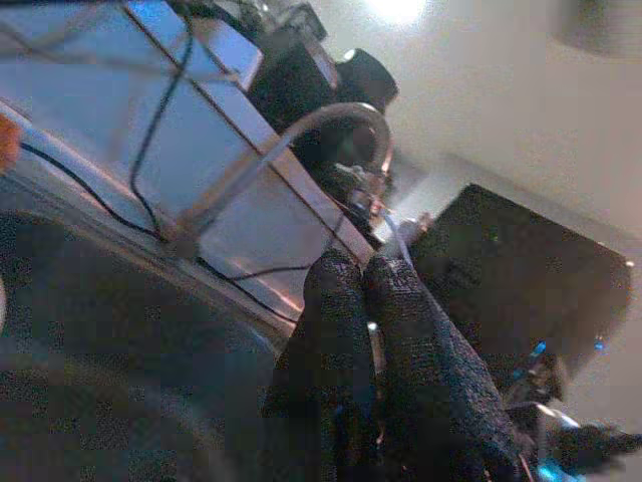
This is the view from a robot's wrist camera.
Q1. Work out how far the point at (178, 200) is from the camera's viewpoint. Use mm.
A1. 557

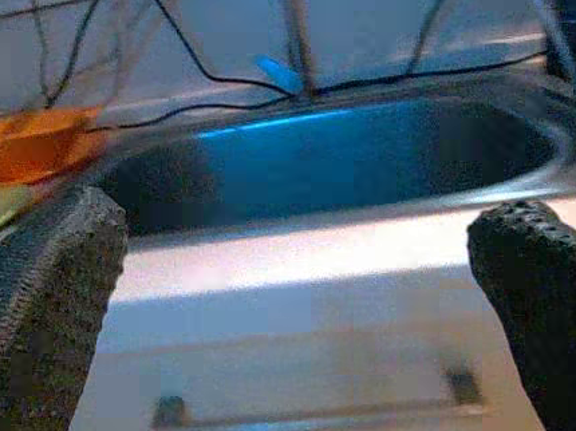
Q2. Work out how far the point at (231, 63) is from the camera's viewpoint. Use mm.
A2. 753

